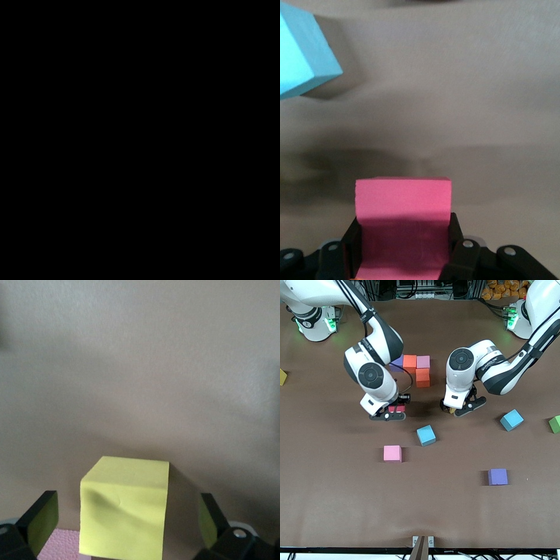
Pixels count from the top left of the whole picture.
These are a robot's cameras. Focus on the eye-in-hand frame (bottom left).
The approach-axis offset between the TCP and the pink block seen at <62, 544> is 5 cm.
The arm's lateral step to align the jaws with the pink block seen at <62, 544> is 7 cm to the left.
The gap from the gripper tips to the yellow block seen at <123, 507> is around 1 cm.
